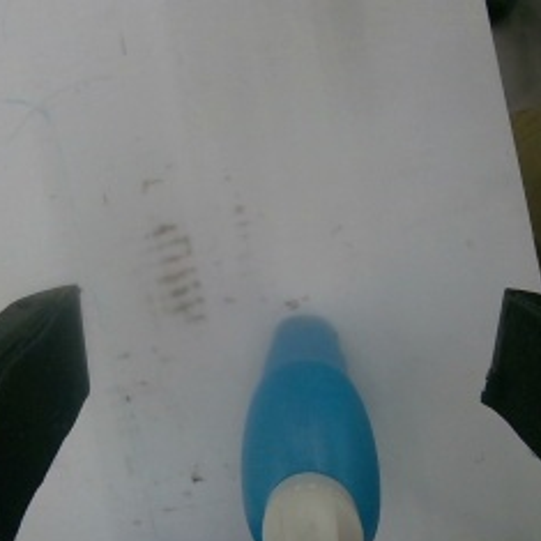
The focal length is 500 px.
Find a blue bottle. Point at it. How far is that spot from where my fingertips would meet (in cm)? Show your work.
Where the fingertips would meet: at (283, 305), depth: about 11.2 cm
Blue bottle: at (309, 466), depth: about 17.8 cm
Forward = object depth - fingertip depth = 17.8 - 11.2 = 6.6 cm
Right of the fingertips: about 1.6 cm
Down from the fingertips: about 6.2 cm
Total distance = sqrt(forward^2 + right^2 + down^2) = sqrt(6.6^2 + 1.6^2 + 6.2^2) = 9.2 cm
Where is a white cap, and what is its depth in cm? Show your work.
Pixel: (314, 523)
Edge pixels: (265, 512), (355, 512)
Size in the image = 355 - 265 = 90 px
Real size: about 2.9 cm
Depth = focal length * real size / size in the image = 500 * 2.9 / 90 = 16.1 cm
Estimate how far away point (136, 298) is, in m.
0.355
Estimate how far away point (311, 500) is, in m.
0.159
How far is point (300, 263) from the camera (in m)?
0.341
